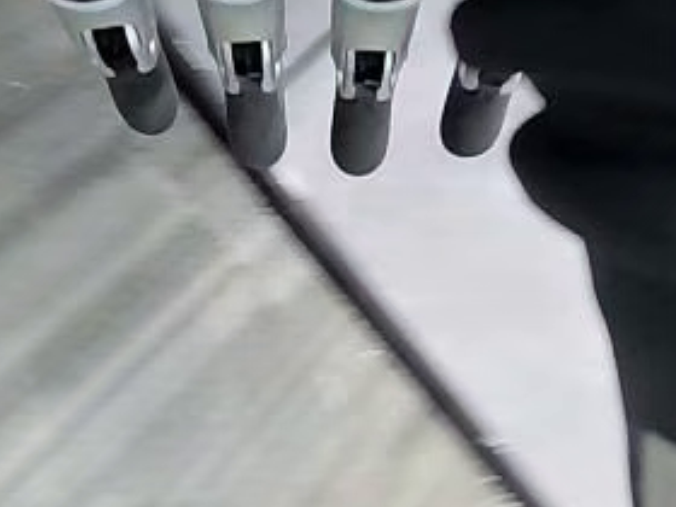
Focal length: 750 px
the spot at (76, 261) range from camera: 62.3 centimetres
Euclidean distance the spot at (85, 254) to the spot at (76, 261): 1.0 centimetres
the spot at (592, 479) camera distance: 73.3 centimetres
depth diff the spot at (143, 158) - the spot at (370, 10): 53.4 centimetres
